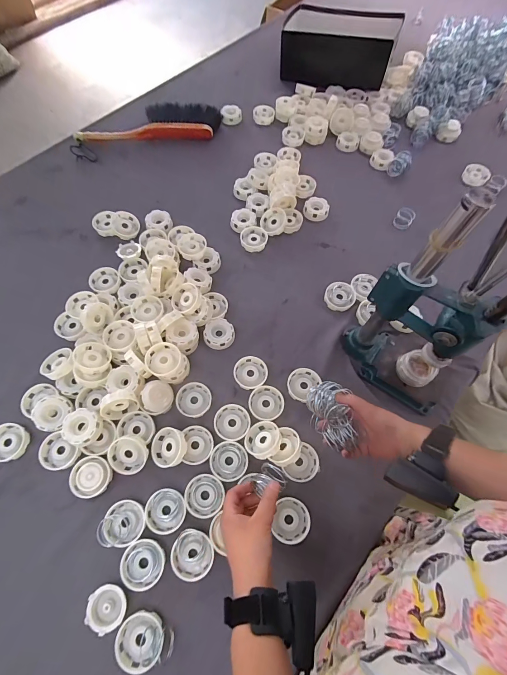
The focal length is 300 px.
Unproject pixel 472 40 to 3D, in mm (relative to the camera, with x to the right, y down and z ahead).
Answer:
(697, -942, 1047)

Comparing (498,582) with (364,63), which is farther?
(364,63)

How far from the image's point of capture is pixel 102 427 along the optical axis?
21.50 inches

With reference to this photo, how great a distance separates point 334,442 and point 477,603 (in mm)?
262

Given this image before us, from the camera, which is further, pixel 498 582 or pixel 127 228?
pixel 127 228

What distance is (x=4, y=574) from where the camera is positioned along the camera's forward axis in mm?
497

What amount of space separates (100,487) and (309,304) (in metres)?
0.552

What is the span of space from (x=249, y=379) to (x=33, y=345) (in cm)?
51.1

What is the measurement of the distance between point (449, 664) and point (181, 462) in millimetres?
430

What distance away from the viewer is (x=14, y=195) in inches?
31.70

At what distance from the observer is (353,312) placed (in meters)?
0.683

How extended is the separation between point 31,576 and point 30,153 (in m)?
2.645

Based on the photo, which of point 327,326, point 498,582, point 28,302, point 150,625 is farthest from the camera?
point 28,302

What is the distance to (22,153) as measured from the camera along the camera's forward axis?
2.138 m

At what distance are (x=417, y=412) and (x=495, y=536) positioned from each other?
1.293 ft

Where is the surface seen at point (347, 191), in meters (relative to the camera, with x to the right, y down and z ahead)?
(0.257, -0.395, 0.863)

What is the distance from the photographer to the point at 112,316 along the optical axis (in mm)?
643

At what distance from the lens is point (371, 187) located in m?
0.868

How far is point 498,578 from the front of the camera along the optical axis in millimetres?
183

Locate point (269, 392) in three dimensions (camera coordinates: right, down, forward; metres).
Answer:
(0.031, 0.111, 0.587)

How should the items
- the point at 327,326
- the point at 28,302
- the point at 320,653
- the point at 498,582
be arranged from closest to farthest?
1. the point at 498,582
2. the point at 320,653
3. the point at 327,326
4. the point at 28,302

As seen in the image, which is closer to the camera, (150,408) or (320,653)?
(320,653)

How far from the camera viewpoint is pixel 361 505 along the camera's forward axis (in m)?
0.514
